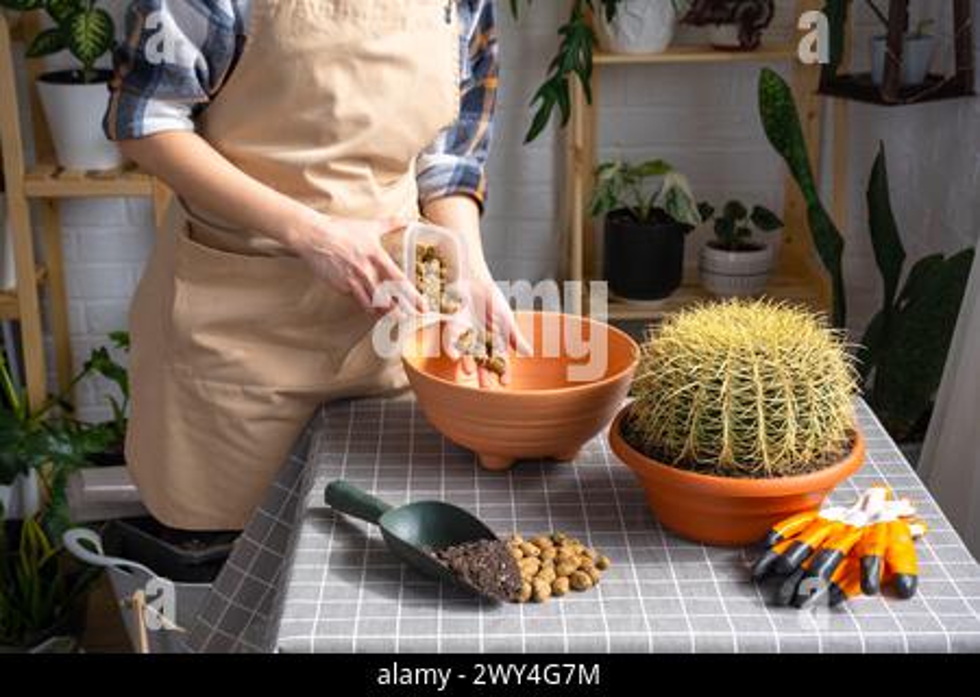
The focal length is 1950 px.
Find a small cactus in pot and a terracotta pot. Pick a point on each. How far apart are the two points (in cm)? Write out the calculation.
Small cactus in pot: pixel (739, 419), depth ≈ 225.1 cm
Terracotta pot: pixel (728, 495), depth ≈ 225.1 cm
Offset in the image plane ≈ 8.9 cm
Depth offset = 225.1 − 225.1 = 0.0 cm
Distance = √(offset in the image plane² + depth offset²) = √(8.9² + 0.0²) = 8.9 cm
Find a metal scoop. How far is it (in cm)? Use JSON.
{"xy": [414, 528], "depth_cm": 233.3}
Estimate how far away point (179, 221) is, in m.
2.907
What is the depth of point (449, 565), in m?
2.229
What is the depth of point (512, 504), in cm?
243.7
